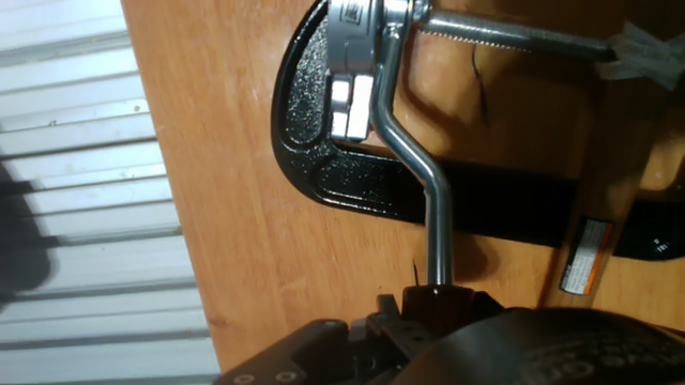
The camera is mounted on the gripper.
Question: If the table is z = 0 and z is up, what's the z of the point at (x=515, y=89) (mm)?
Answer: 0

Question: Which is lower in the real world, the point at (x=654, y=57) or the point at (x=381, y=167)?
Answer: point at (x=381, y=167)

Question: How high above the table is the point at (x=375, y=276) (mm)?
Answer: 0

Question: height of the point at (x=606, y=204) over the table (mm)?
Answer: 43

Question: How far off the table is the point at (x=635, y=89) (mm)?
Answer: 49

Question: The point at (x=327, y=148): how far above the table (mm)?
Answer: 17

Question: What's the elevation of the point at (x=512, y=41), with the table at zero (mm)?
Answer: 54

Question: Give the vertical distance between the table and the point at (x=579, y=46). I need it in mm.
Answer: 47

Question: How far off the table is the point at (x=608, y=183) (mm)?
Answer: 43

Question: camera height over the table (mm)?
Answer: 319

